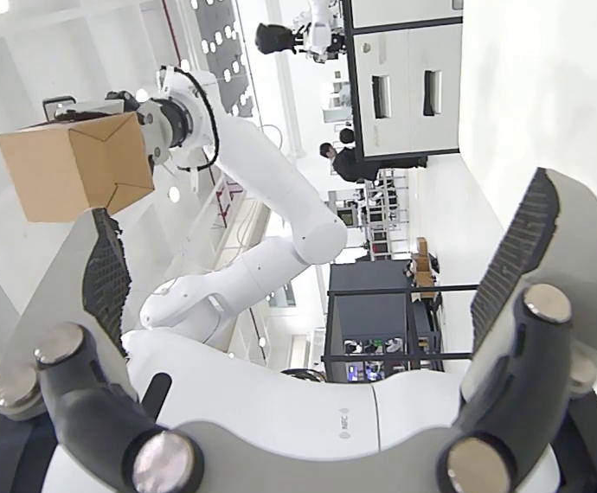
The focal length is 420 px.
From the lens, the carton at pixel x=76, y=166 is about 0.33 m away.
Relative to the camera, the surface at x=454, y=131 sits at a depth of 1.05 m.
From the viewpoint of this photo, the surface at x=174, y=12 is 6.39 m away.
